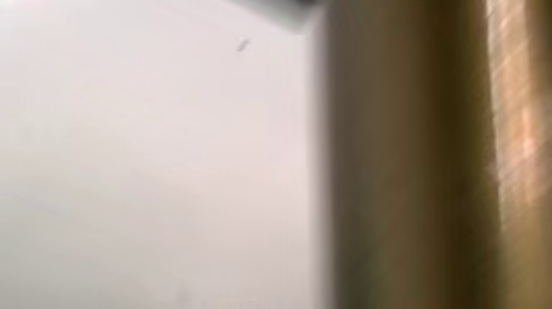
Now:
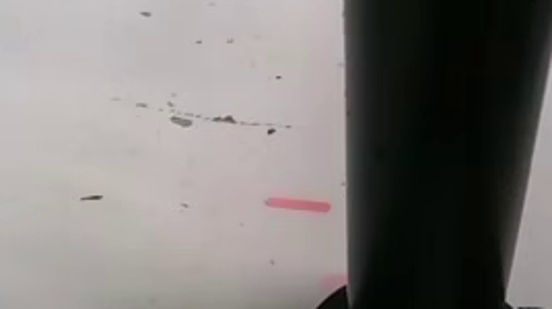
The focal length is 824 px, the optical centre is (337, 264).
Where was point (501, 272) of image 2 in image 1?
on the gripper
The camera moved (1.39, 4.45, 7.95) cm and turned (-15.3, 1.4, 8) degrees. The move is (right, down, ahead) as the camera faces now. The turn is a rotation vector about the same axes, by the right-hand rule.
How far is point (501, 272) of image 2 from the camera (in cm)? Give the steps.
Match in image 1: it moves with the camera, so can't triangulate
Depth by eye ~ 7.6 cm
